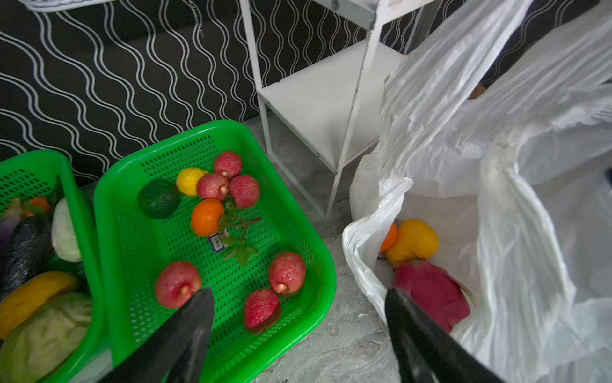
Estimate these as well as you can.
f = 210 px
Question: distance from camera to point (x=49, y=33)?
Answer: 31.1 centimeters.

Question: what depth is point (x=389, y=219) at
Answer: 24.4 centimeters.

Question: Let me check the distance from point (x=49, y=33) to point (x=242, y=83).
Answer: 30.7 centimeters.

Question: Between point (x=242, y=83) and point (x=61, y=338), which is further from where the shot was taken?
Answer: Point (x=242, y=83).

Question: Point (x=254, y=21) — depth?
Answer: 44.6 centimeters.

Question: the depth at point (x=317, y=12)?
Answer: 50.1 centimeters.

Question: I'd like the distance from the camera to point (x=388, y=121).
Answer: 18.5 centimeters.

